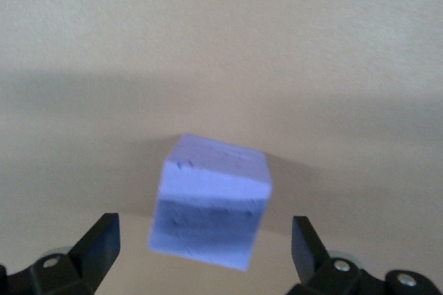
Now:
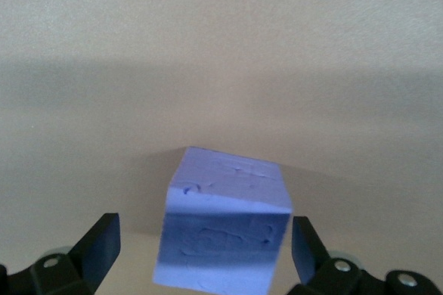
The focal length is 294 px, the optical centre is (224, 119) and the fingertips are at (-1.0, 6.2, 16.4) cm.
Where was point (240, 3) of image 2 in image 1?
[234, 7]
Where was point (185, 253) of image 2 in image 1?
[176, 222]
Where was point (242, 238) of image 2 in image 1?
[227, 210]
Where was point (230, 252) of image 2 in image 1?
[217, 223]
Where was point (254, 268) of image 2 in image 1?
[238, 238]
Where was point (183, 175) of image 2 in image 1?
[177, 154]
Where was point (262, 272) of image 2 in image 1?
[245, 242]
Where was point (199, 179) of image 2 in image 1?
[192, 157]
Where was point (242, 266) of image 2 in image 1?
[227, 236]
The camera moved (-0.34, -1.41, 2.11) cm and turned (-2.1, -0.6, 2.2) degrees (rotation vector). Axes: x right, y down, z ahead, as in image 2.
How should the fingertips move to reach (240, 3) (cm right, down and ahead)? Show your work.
In image 1: (234, 7)
Lens distortion: small
Without the rotation = (234, 7) rotated by (2.1, 0.6, -2.2) degrees = (233, -6)
Parallax in y = -6 - 3 = -9 px, too small to triangulate
Depth ≈ 17.5 cm
Right of the camera = (x - centre x) * depth / focal length = (240 - 224) * 17.5 / 294 = 1.0 cm
Down from the camera = (y - centre y) * depth / focal length = (3 - 119) * 17.5 / 294 = -6.9 cm
From the fingertips = (right, down, depth) - fingertips = (1.0, -6.9, 17.5) - (-1.0, 6.2, 16.4) = (2.0, -13.1, 1.1) cm
Between the fingers? no
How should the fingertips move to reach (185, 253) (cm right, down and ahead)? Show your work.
In image 1: (176, 222)
Lens distortion: small
Without the rotation = (176, 222) rotated by (2.1, 0.6, -2.2) degrees = (183, 212)
Parallax in y = 212 - 253 = -41 px
Pixels from centre = 212 - 119 = 93 px
Depth = (focal length * move down - pixels from centre * move ahead) / parallax = (294 * (-1.41) - 93 * 2.11) / (-41) = (-414.54 - 196.23) / (-41) = -610.77 / (-41) = 14.9 cm
Right of the camera = (x - centre x) * depth / focal length = (185 - 224) * 14.9 / 294 = -2.0 cm
Down from the camera = (y - centre y) * depth / focal length = (253 - 119) * 14.9 / 294 = 6.8 cm
From the fingertips = (right, down, depth) - fingertips = (-2.0, 6.8, 14.9) - (-1.0, 6.2, 16.4) = (-1.0, 0.6, -1.5) cm
Between the fingers? yes
